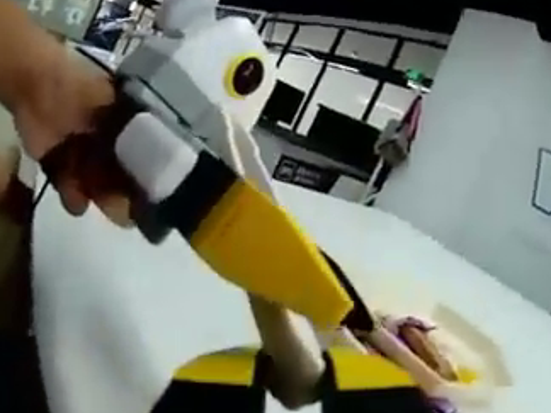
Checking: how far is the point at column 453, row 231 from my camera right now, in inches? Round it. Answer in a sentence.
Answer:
From where the picture was taken, the point at column 453, row 231 is about 97 in away.
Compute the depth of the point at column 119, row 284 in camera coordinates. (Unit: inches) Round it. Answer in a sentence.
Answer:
Seen from the camera, the point at column 119, row 284 lies at a depth of 10 in.
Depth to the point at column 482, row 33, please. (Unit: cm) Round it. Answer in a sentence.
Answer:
The point at column 482, row 33 has a depth from the camera of 234 cm.
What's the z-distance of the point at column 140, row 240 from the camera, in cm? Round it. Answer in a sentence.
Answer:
From the viewpoint of this photo, the point at column 140, row 240 is 33 cm away.
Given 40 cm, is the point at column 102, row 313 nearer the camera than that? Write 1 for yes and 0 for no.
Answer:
1
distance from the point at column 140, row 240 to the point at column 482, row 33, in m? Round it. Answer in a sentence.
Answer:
Taking depth into account, the point at column 140, row 240 and the point at column 482, row 33 are 3.09 m apart.
